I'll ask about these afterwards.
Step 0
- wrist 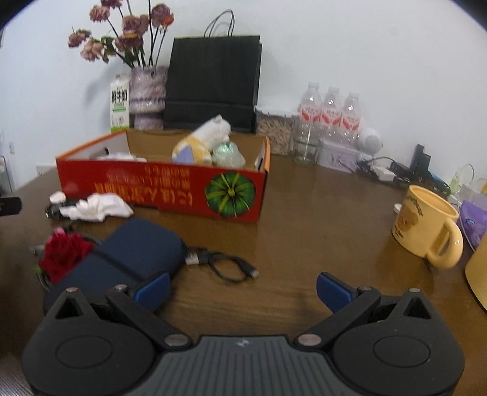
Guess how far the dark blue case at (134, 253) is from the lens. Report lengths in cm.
17.0 centimetres.

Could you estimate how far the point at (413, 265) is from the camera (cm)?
23.8 centimetres.

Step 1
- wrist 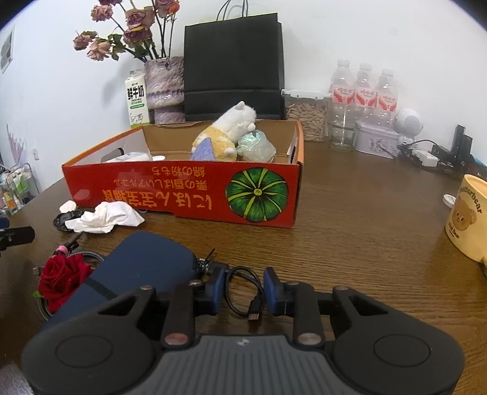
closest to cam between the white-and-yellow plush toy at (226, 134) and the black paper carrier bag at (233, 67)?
The white-and-yellow plush toy.

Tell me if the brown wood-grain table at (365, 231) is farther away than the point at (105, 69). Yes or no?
No.

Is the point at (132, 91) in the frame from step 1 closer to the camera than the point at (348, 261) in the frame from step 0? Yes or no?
No.

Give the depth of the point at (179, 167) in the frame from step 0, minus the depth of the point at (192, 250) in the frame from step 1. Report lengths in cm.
4.1 centimetres.

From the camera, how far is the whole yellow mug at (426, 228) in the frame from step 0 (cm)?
23.5 centimetres.

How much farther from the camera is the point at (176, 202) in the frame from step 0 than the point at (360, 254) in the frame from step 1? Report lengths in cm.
8.2 centimetres.

